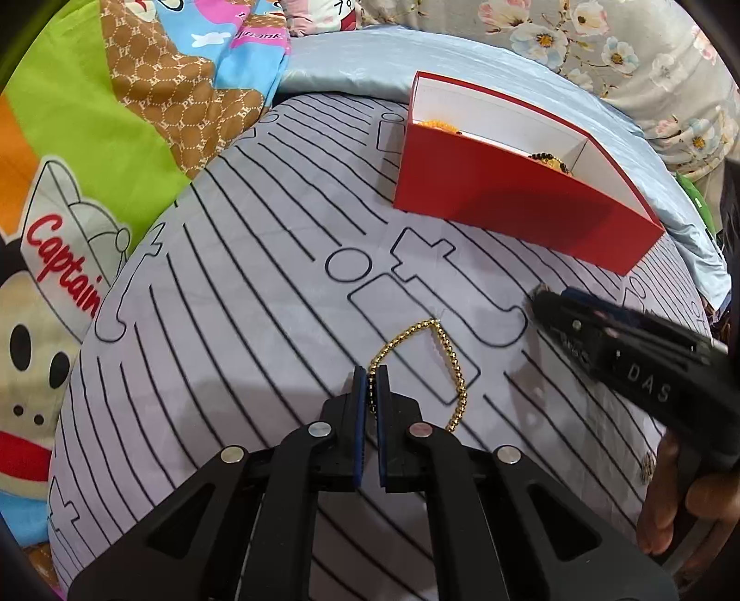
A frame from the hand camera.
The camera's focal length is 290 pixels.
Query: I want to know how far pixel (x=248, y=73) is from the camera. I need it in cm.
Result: 26.1 centimeters.
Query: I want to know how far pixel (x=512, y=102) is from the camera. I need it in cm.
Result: 23.4 centimeters.
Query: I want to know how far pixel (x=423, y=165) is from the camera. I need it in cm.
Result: 15.5 centimeters.
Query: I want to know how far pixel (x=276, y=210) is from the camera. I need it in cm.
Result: 17.8 centimeters.
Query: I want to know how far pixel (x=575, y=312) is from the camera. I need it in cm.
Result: 11.8 centimeters.
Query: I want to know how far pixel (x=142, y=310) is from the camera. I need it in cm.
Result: 13.1 centimeters.
